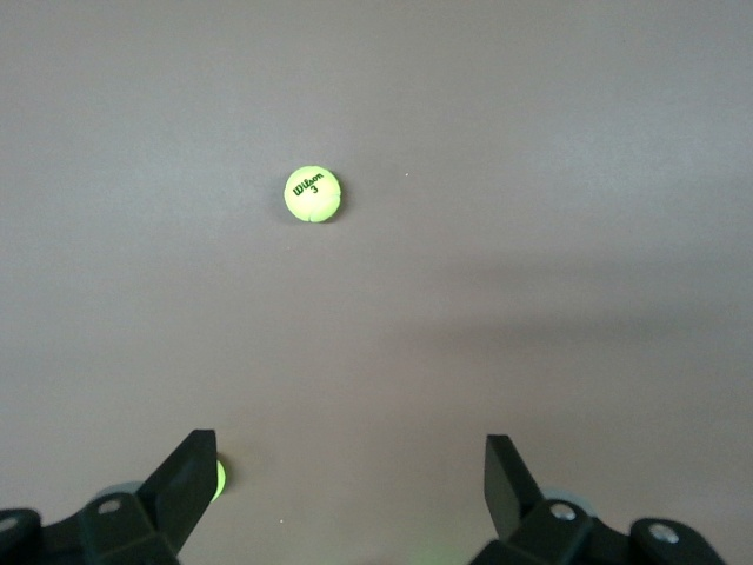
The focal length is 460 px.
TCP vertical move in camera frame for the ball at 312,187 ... Up.
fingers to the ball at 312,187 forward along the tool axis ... 0.388 m.
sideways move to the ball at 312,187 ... Left: 0.070 m.
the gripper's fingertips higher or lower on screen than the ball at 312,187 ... Lower.
